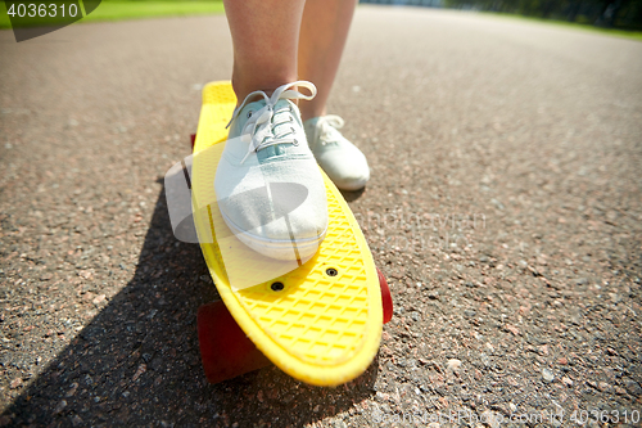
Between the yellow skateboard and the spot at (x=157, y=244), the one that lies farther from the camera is the spot at (x=157, y=244).
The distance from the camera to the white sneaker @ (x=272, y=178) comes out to 45 cm.
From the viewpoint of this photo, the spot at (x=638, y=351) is 47 cm away.
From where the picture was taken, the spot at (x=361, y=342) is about 37 cm away.
